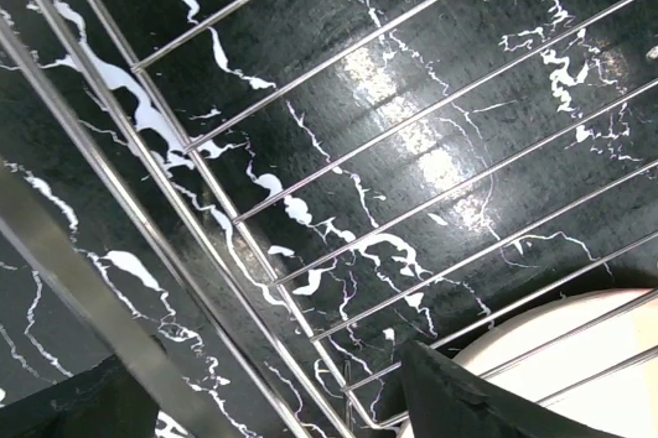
| fingertip plane to the dish rack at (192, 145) | 0.078 m |
| L/R offset from the jaws to the dish rack | left: 0.037 m |
| the white plate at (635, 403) fingertip range | 0.218 m |
